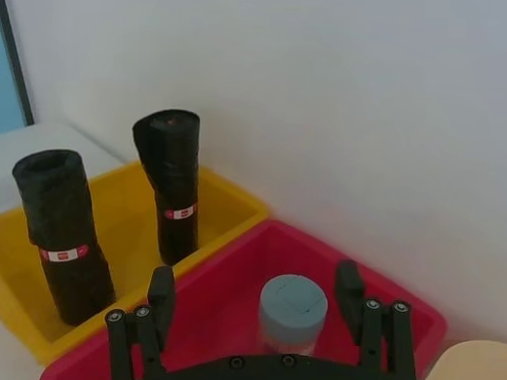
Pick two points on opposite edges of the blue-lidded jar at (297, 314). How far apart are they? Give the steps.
Actual size ≈ 4.7 cm
Endpoints: (259, 310), (325, 317)
Size in pixels = √((325 - 259)² + (317 - 310)²) = 66 px
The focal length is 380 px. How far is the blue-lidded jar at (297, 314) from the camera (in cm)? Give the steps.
Depth = focal length × actual size / size in pixels = 380 × 4.7 / 66 = 27.1 cm
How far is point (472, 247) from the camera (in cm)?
27.6
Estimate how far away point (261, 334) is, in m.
0.29
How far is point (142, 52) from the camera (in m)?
0.46
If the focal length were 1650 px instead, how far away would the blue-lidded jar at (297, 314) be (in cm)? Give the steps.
Depth = focal length × actual size / size in pixels = 1650 × 4.7 / 66 = 117.5 cm
